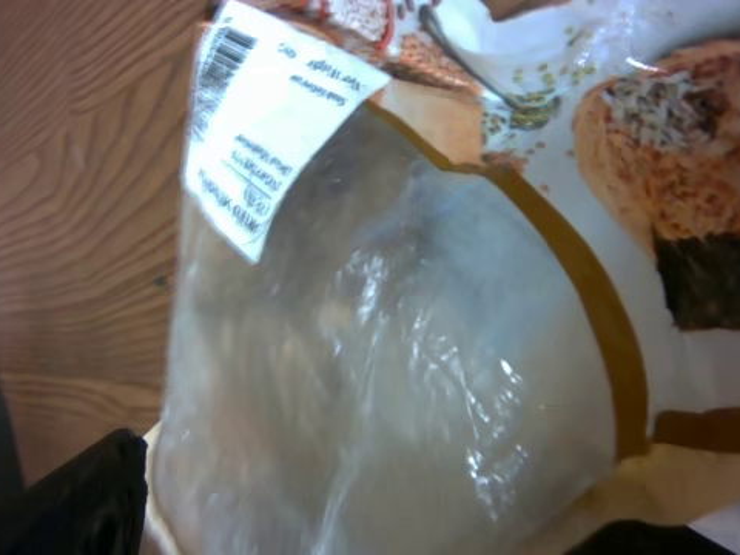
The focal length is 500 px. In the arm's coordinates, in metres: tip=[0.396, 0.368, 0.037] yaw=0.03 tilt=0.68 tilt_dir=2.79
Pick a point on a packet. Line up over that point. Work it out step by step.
Packet: pixel (489, 333)
Where the gripper would land: (447, 385)
Error right in the image ~ 0.009 m
Error up in the image ~ 0.016 m
Image right, in the arm's axes = (cos(yaw), sin(yaw)) = (cos(0.03), sin(0.03)) = (1.000, 0.030)
Image up, in the arm's axes = (-sin(yaw), cos(yaw)) = (-0.030, 1.000)
Move = error right * image right + error up * image up = 0.009 * (1.000, 0.030) + 0.016 * (-0.030, 1.000) = (0.009, 0.016) m
Target = tip + move = (0.396, 0.368) + (0.009, 0.016) = (0.405, 0.384) m
Distance to move = sqrt(0.009**2 + 0.016**2) = 0.018 m
Lined up to begin with (within 0.02 m)? 0.018 < 0.02, so yes
